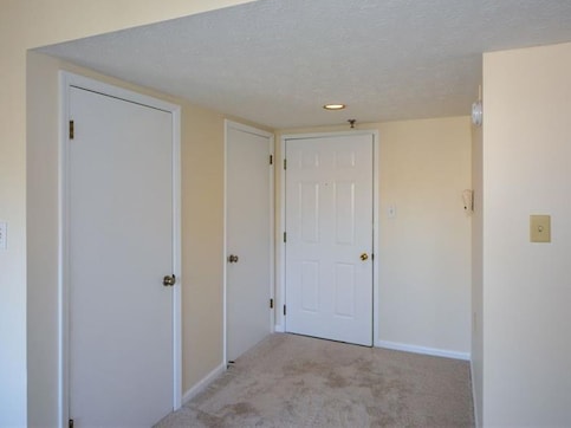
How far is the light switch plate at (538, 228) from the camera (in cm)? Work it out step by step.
Endpoints: (540, 214), (540, 242)
Actual span ≈ 11.6 cm
Span in the image = 242 - 214 = 28 px
Focal length ≈ 380 px
Distance from the camera = focal length * actual span / span in the image = 380 * 11.6 / 28 = 157.4 cm
